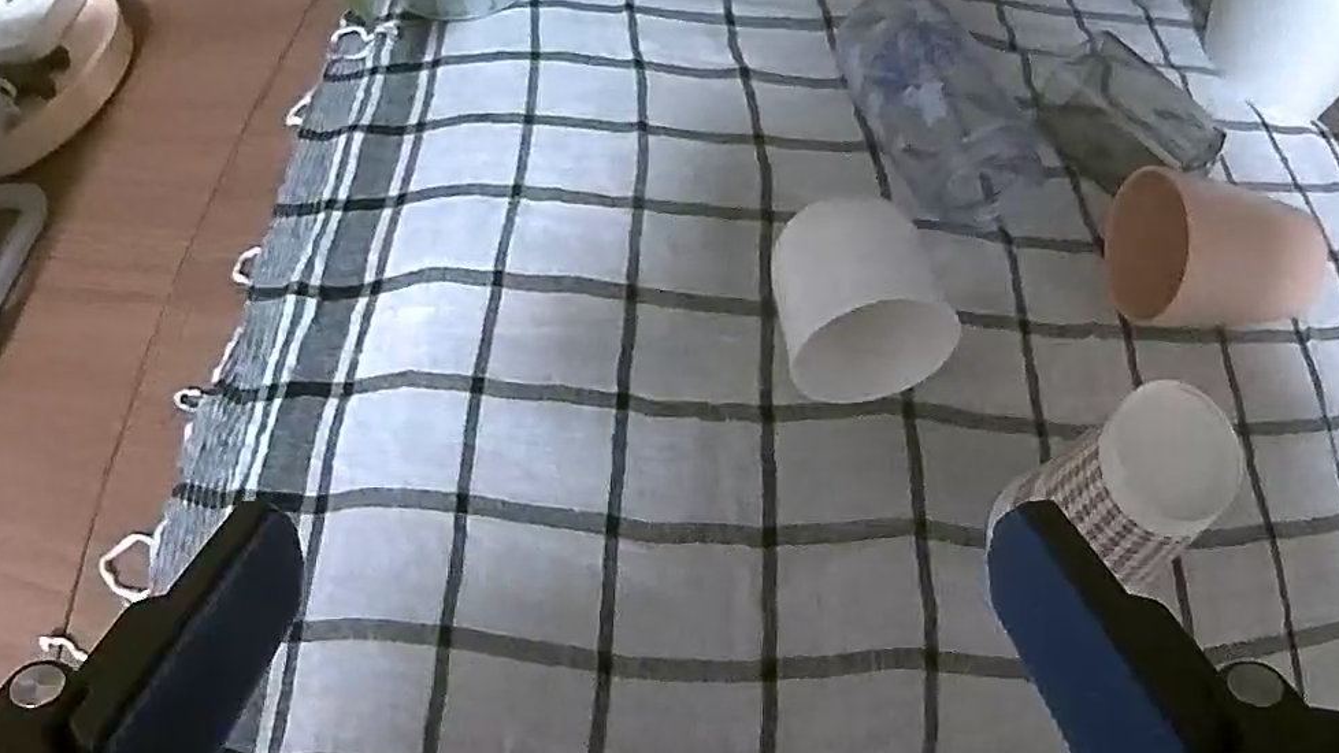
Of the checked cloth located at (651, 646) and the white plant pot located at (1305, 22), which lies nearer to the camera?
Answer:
The checked cloth
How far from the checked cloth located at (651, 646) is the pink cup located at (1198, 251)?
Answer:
280 millimeters
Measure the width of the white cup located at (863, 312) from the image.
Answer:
62 millimeters
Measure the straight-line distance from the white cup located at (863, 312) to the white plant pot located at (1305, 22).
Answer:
387 millimeters
